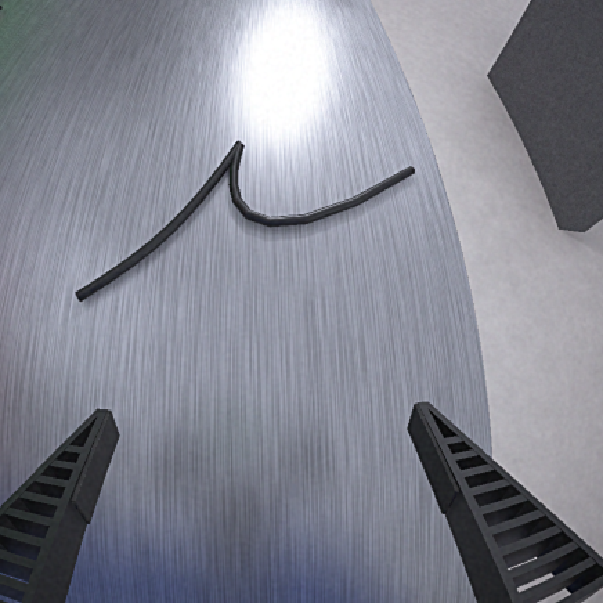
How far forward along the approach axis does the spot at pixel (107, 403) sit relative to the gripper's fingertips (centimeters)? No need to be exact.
6

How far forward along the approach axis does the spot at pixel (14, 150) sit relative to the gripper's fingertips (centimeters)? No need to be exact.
18

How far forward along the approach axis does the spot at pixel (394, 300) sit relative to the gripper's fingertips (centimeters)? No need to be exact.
11

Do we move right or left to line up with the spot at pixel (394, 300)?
right

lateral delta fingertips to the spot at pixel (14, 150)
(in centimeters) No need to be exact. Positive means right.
-19

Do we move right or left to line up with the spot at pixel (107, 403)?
left

